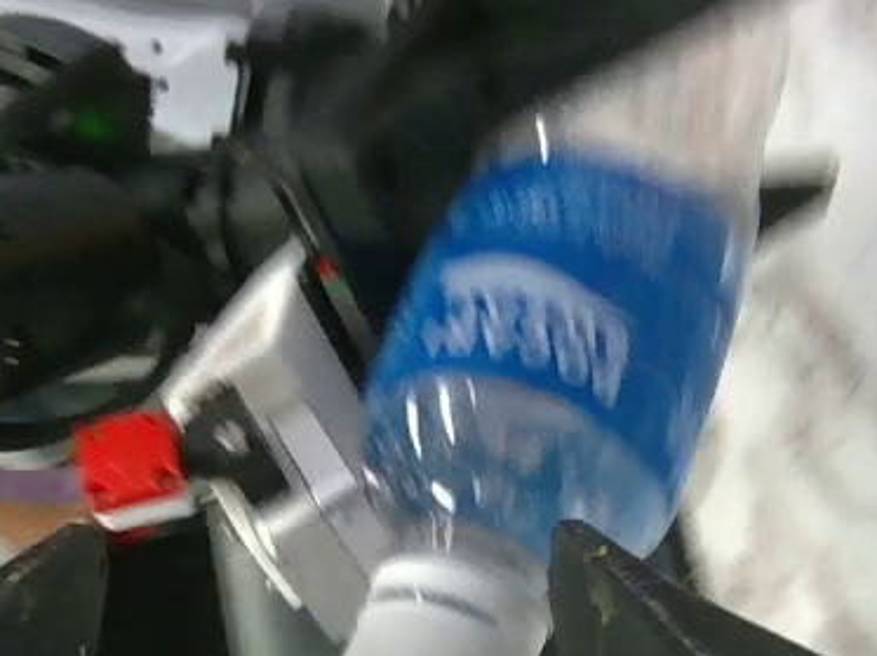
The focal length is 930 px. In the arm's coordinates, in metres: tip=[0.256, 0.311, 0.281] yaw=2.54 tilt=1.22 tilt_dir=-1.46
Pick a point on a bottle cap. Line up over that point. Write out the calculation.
Bottle cap: pixel (447, 638)
Going straight down, the gripper lands at: (428, 527)
Error right in the picture ≈ 0.014 m
Error up in the picture ≈ -0.015 m
Picture right, in the arm's axes = (cos(yaw), sin(yaw)) = (cos(2.54), sin(2.54)) = (-0.824, 0.566)
Picture up, in the arm's axes = (-sin(yaw), cos(yaw)) = (-0.566, -0.824)
Move = error right · picture right + error up · picture up = 0.014 · (-0.824, 0.566) + (-0.015) · (-0.566, -0.824) = (-0.003, 0.020) m
Goal = tip + move = (0.256, 0.311) + (-0.003, 0.020) = (0.253, 0.331) m
Length of the move = √((-0.003)² + 0.020²) = 0.02022 m
Lined up before moving (within 0.02 m)? 0.02022 ≥ 0.02, so no
